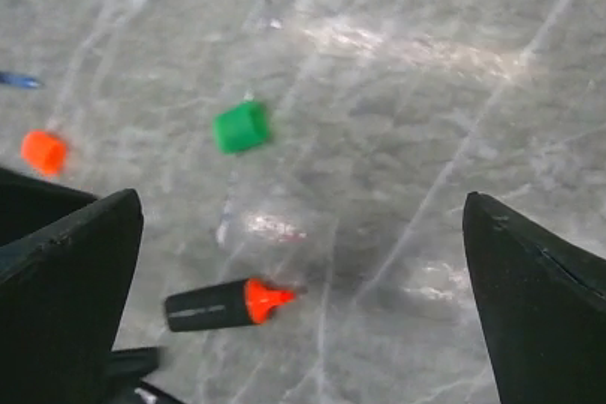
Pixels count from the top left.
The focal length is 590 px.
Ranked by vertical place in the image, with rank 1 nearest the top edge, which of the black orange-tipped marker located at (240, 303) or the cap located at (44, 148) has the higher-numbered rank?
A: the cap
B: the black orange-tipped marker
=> B
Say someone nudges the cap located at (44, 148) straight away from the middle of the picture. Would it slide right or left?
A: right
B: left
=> B
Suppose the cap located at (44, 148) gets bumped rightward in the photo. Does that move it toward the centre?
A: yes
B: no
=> A
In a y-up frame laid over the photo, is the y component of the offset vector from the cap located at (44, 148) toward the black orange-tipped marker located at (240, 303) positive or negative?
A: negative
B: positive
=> A
